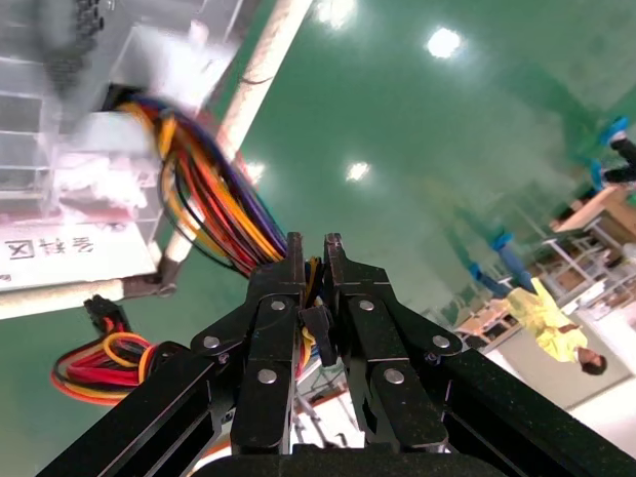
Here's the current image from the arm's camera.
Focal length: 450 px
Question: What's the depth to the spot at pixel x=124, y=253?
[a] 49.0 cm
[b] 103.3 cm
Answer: [a] 49.0 cm

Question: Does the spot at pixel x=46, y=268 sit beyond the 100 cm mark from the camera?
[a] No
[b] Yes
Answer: [a] No

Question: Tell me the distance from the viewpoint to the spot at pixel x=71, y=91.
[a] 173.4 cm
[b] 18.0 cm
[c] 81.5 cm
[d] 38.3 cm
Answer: [d] 38.3 cm

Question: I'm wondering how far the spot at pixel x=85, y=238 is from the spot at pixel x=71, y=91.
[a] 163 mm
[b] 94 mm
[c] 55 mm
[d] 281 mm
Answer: [a] 163 mm

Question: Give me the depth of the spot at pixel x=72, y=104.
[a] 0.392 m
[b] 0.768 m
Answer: [a] 0.392 m

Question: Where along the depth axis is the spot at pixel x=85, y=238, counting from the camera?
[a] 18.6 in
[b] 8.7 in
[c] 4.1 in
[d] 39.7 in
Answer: [a] 18.6 in

